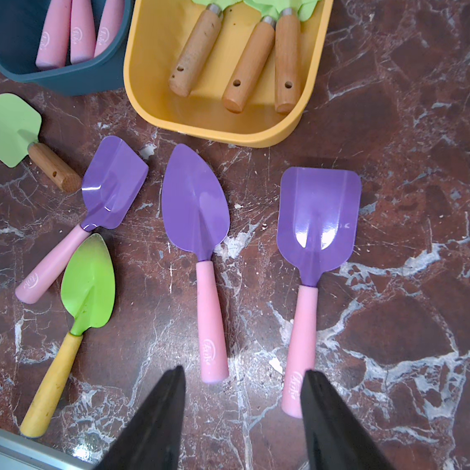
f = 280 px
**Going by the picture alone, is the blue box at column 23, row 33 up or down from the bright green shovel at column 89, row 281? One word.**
Up

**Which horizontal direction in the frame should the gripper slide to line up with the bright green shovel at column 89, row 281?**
Left

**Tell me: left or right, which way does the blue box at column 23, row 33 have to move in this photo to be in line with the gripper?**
Right

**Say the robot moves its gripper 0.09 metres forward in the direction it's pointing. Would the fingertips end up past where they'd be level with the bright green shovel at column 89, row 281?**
Nope

